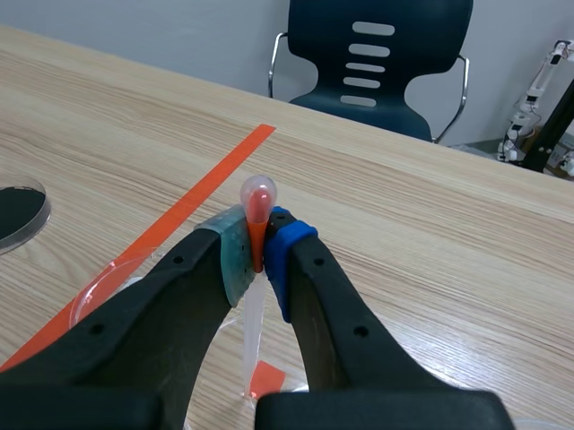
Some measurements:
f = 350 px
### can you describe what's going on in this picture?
a black gripper with teal and blue wrapped tips is holding a clear plastic dropper upright over a light wood table. there's a strip of orange tape on the table and a round dish with something dark in it off to the left. behind the table there's a dark chair with slots in its back, and some white equipment on the right.

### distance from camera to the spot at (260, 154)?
About 37.1 centimetres

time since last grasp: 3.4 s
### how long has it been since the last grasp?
3.4 seconds

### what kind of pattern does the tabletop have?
it has a light wood grain with thin streaks running along it.

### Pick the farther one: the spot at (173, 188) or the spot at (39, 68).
The spot at (39, 68)

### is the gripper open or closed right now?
closed on the dropper

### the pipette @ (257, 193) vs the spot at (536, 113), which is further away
The spot at (536, 113)

